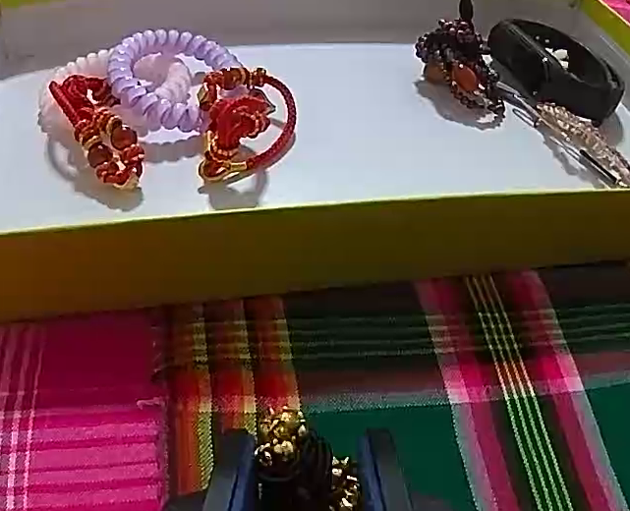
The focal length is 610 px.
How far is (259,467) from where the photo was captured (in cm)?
11.2

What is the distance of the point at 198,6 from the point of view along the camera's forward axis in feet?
0.78

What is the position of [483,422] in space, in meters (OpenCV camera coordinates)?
(0.041, 0.040, 0.139)

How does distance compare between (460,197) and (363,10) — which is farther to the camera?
(363,10)

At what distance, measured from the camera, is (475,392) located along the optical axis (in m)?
0.14

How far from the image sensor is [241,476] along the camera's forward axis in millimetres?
98

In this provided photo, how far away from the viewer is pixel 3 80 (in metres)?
0.22

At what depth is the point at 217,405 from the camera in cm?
13.5

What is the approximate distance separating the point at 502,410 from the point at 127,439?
9.0 centimetres

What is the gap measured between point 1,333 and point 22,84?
0.401 feet

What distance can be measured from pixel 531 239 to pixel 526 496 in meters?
0.07

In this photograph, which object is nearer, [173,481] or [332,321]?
[173,481]

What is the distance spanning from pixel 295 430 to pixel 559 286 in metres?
0.10

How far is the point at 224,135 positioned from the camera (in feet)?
0.59

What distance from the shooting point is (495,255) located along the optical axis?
16.3 centimetres

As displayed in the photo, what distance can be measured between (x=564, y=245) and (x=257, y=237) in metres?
0.09

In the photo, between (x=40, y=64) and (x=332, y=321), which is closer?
(x=332, y=321)

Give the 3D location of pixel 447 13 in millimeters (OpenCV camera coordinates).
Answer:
(61, -113, 260)

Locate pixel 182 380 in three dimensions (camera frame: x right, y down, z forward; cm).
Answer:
(-3.1, 3.0, 13.9)

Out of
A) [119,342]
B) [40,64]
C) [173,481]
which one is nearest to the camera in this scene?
[173,481]

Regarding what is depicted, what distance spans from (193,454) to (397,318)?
0.208 feet

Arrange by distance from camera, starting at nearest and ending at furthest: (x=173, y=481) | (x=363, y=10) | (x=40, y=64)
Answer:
(x=173, y=481) < (x=40, y=64) < (x=363, y=10)

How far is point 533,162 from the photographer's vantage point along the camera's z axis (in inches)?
8.11
